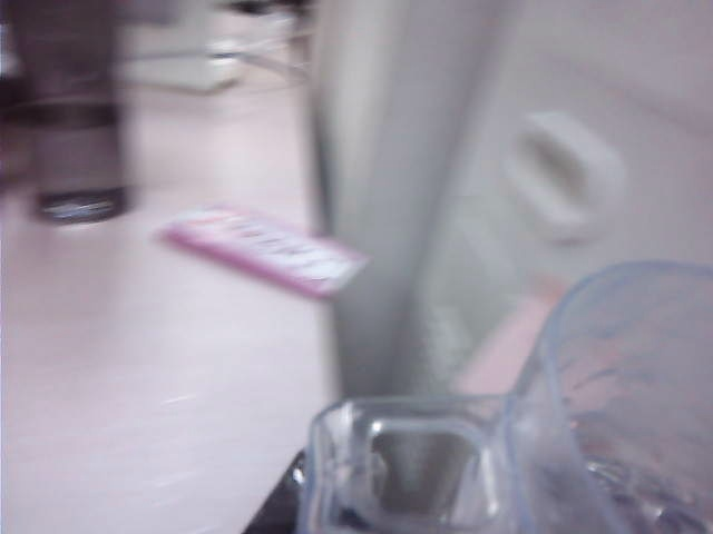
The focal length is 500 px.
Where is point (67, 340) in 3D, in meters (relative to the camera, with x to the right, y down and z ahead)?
(-0.160, 0.039, 0.272)

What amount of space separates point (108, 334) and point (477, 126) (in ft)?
0.850

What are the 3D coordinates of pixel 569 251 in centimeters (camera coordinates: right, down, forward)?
(9.4, -0.8, 23.5)

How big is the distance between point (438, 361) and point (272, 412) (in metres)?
0.173

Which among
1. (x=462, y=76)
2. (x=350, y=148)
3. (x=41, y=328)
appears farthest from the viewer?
(x=350, y=148)

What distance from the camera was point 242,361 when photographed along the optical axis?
27.8 centimetres

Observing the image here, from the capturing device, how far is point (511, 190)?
0.945ft

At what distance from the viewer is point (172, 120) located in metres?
0.567

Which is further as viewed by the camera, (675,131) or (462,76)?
(462,76)

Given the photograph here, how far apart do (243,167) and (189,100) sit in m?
0.203

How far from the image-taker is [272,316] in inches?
12.30

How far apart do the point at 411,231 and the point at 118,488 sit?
276 mm

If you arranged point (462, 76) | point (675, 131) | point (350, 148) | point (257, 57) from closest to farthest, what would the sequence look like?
point (675, 131) → point (462, 76) → point (350, 148) → point (257, 57)

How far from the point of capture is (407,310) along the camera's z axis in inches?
18.08

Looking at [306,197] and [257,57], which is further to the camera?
[257,57]

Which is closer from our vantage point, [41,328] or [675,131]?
[675,131]

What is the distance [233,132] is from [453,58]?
30.4 centimetres

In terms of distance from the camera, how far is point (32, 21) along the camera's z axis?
28.2 centimetres

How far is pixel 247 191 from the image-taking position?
0.449 m

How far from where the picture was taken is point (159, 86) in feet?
2.028

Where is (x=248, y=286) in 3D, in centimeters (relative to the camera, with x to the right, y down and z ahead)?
(-7.8, 1.2, 33.6)

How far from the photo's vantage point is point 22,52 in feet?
0.956
